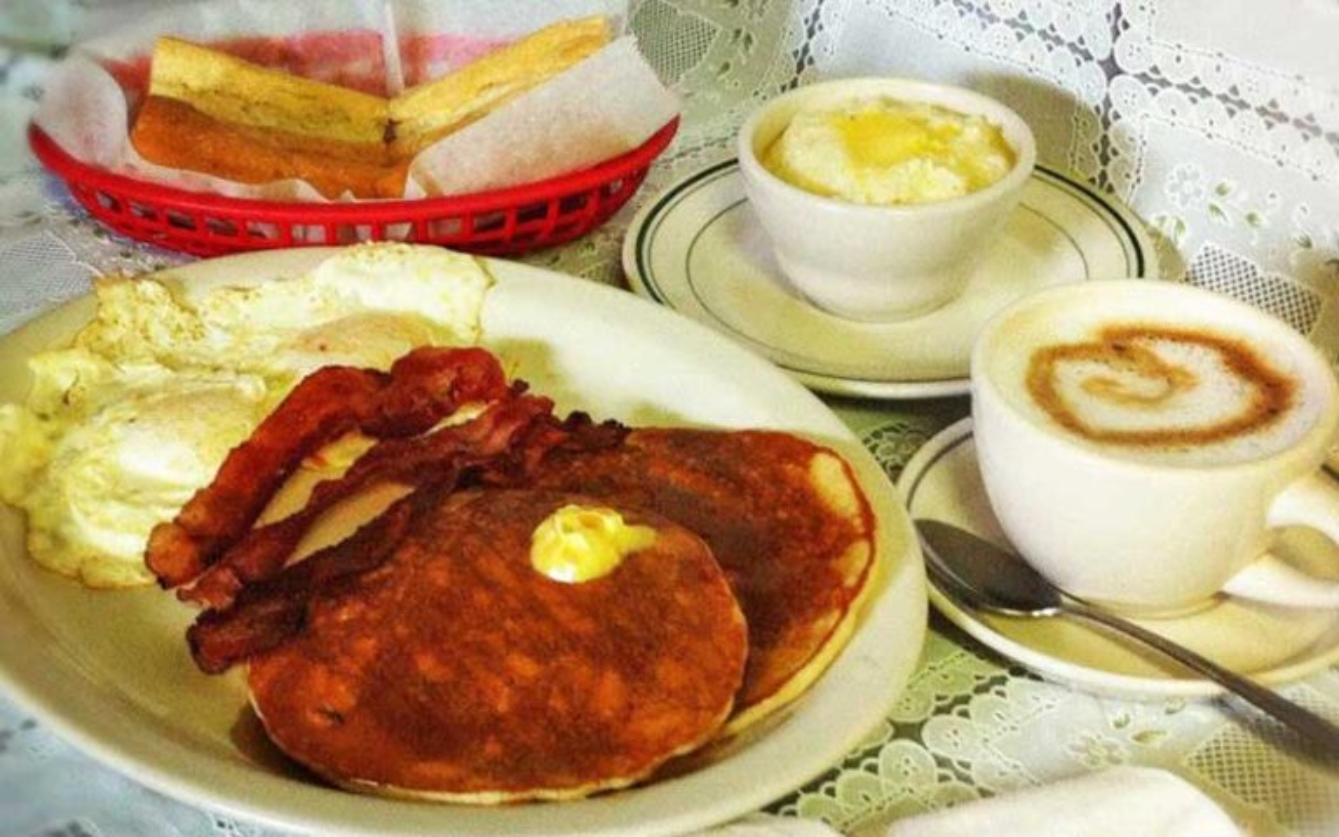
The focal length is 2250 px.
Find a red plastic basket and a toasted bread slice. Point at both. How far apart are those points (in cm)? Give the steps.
Red plastic basket: at (358, 218), depth ≈ 72.8 cm
Toasted bread slice: at (260, 152), depth ≈ 77.1 cm
Difference in the image plane ≈ 4.7 cm
Depth difference = 77.1 − 72.8 = 4.3 cm
Distance = √(difference in the image plane² + depth difference²) = √(4.7² + 4.3²) = 6.4 cm
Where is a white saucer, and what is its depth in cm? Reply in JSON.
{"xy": [853, 354], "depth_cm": 72.0}
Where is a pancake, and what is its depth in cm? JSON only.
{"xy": [506, 661], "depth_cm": 56.7}
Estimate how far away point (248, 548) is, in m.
0.613
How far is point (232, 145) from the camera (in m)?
0.769
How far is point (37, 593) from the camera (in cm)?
60.2
